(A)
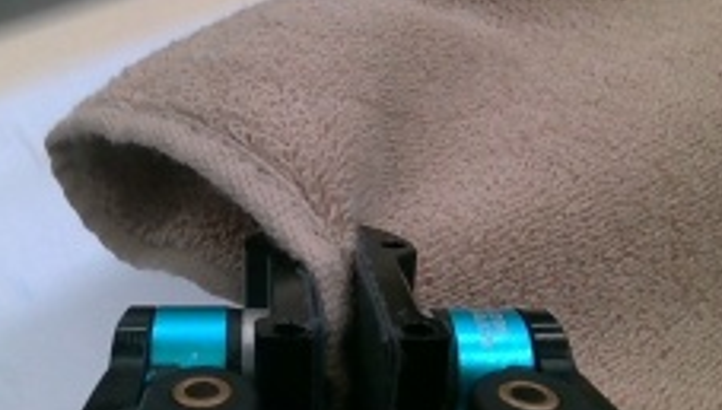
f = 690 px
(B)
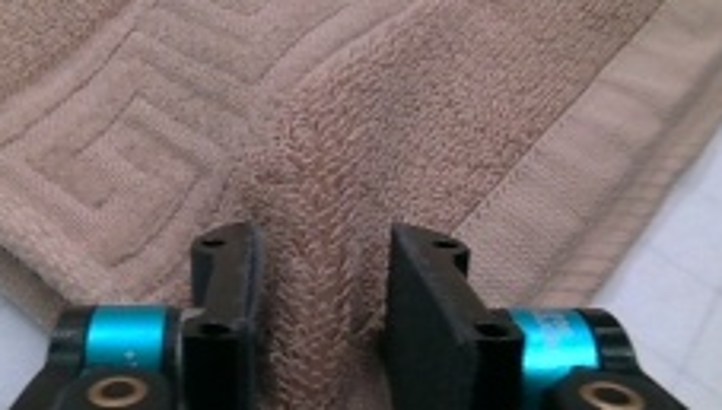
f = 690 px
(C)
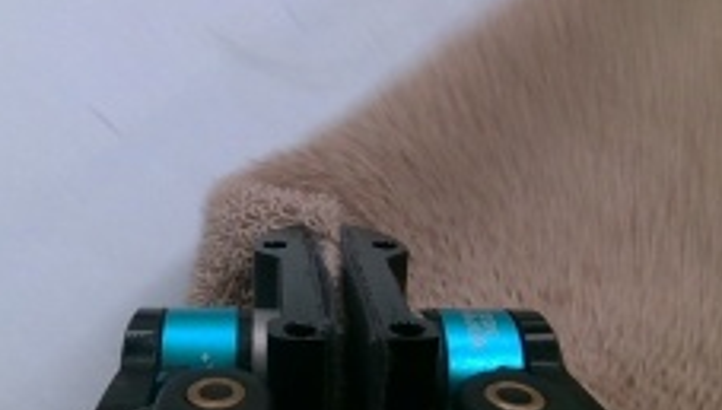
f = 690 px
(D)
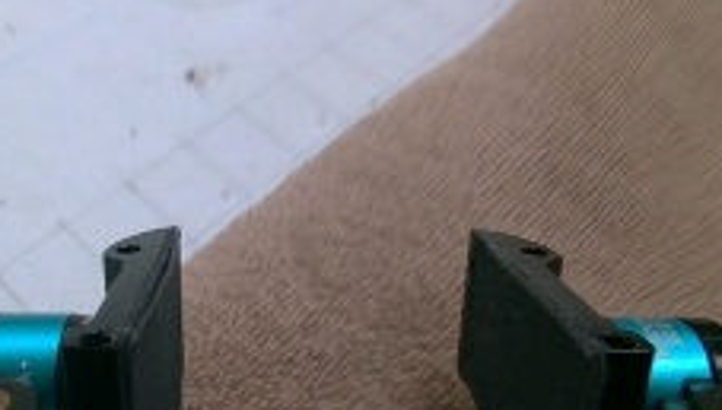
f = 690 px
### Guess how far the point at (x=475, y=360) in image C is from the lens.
0.084 meters

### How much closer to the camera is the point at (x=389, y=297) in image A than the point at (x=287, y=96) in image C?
0.099 meters

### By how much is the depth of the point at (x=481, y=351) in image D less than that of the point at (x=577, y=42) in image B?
0.064 meters

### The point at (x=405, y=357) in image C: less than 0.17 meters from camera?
yes

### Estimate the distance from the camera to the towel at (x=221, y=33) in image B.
0.137 meters

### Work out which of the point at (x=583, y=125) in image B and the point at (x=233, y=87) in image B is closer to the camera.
the point at (x=233, y=87) in image B

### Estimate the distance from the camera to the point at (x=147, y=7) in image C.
0.200 meters

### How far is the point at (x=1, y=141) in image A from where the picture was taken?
0.278 meters

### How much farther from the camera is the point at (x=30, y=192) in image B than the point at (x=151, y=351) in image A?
0.020 meters

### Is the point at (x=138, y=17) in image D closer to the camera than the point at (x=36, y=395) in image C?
no

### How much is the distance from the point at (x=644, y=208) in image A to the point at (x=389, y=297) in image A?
0.107 meters

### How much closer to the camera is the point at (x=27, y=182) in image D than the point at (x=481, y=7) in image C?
0.059 meters

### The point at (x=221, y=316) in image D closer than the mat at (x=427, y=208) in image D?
yes

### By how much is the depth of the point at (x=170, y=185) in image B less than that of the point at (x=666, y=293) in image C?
0.048 meters

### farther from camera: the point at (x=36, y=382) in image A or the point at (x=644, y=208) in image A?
the point at (x=36, y=382) in image A

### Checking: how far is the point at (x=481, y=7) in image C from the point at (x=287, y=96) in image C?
0.072 meters

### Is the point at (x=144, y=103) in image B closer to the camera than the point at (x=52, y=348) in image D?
no

